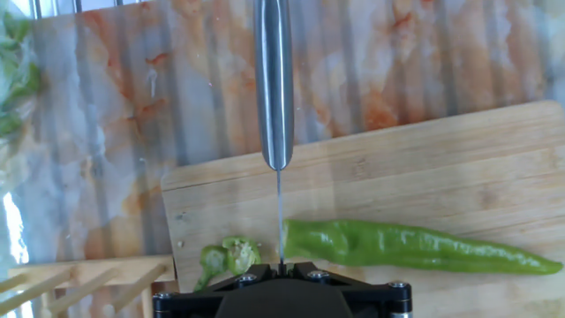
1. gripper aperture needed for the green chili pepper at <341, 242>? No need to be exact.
0.03m
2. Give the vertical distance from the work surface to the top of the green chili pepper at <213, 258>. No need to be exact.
0.03m
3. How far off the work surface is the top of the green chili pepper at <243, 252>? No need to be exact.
0.03m
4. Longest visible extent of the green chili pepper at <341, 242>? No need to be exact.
0.20m
